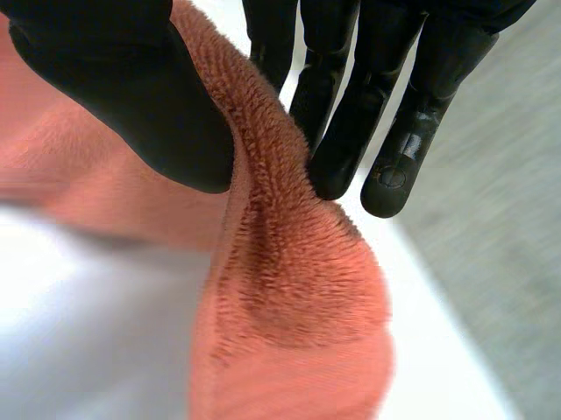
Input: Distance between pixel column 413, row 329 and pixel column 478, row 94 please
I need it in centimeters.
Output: 41.7
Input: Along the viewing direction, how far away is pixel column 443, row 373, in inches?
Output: 21.9
